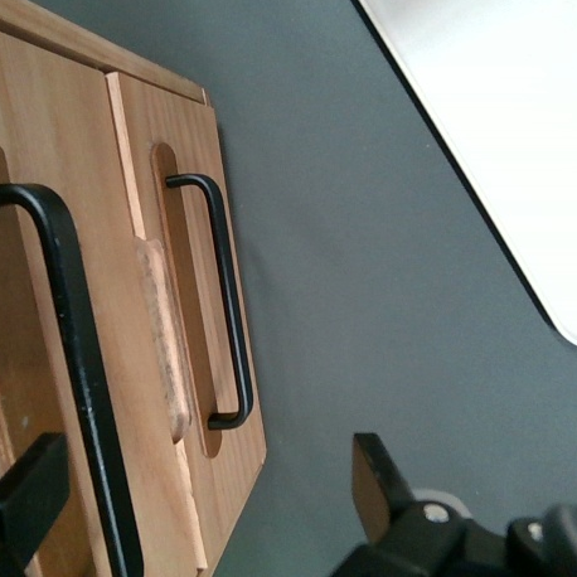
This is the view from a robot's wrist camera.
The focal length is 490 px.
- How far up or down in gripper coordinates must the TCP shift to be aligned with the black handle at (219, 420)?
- Down 6.5 cm
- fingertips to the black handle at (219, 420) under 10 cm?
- Nope
